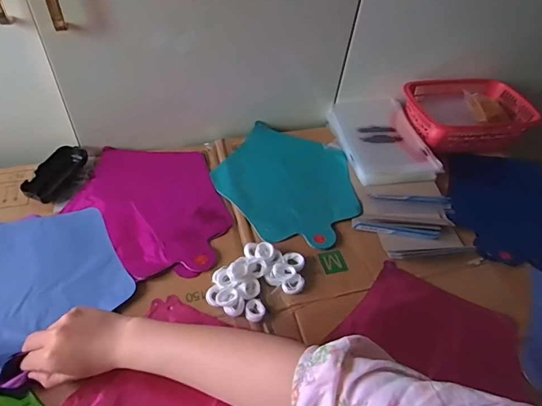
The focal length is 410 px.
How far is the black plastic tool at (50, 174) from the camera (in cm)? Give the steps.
Edge pixels: (81, 147), (31, 198)
Actual size across the line of sight ~ 11.3 cm
Apparent size = sqrt((81 - 31)**2 + (198 - 147)**2) = 71 px
Depth = focal length * actual size / apparent size = 410 * 11.3 / 71 = 65.3 cm
